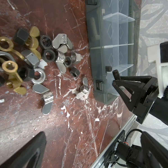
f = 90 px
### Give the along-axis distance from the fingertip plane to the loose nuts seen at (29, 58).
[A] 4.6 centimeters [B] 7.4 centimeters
B

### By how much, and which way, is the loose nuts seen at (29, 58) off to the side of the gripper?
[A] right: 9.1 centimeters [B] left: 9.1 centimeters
B

